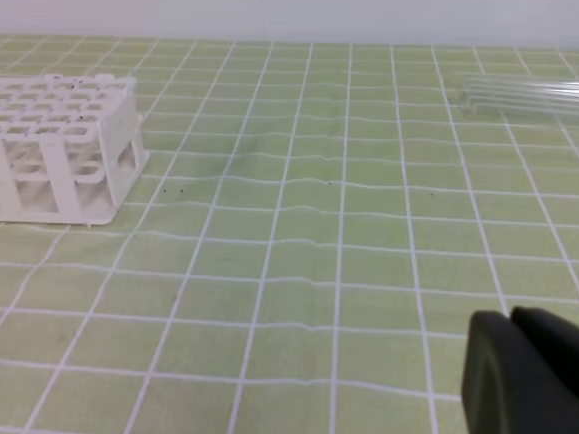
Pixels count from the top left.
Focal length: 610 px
* **lens-to-point at (x=363, y=270) distance (cm):** 38
* **estimated 3D distance, the point at (x=363, y=270) to the point at (x=354, y=313) (cm):** 4
* **camera depth of the point at (x=354, y=313) (cm):** 35
* **depth diff the point at (x=126, y=7) - the point at (x=425, y=428) (cm):** 49
